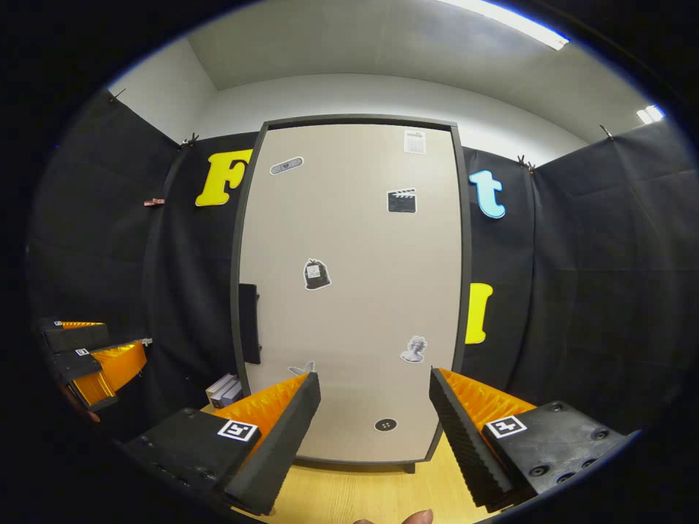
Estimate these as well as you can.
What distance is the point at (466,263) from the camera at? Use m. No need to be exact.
0.31 m
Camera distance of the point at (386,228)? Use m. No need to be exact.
0.33 m
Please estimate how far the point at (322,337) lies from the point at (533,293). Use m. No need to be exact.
0.95 m
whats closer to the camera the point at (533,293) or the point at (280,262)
the point at (280,262)
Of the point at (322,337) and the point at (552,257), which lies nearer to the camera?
the point at (322,337)
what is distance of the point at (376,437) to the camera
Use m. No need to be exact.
0.31 m
